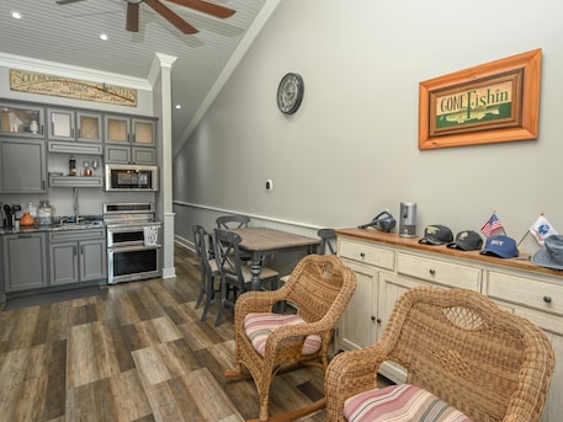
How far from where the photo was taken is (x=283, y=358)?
77.6 inches

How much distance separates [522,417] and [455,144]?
1.62 m

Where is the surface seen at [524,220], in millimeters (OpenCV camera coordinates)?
(1465, 57, 1825)

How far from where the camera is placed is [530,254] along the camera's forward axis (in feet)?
5.86

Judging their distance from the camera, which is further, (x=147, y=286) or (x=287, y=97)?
(x=147, y=286)

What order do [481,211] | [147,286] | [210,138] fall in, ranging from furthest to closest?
[210,138] > [147,286] > [481,211]

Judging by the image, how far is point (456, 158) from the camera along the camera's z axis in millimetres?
2146

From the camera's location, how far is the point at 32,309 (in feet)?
12.3

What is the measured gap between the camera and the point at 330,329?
1934mm

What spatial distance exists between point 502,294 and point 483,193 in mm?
707

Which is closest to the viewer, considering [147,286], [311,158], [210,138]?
[311,158]

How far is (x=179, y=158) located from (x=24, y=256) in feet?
14.8

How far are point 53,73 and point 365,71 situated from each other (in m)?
4.48

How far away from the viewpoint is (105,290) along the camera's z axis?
435cm

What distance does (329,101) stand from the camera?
3.23 meters

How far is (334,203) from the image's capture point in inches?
128

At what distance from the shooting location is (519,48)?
1784 millimetres

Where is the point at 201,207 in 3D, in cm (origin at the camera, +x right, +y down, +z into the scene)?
(-162, -9, 652)

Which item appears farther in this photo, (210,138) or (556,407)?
(210,138)

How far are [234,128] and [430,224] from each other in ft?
12.1

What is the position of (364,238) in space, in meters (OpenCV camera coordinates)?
(0.64, 0.20, 2.37)

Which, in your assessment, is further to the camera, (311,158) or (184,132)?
(184,132)

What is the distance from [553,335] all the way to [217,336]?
2560mm
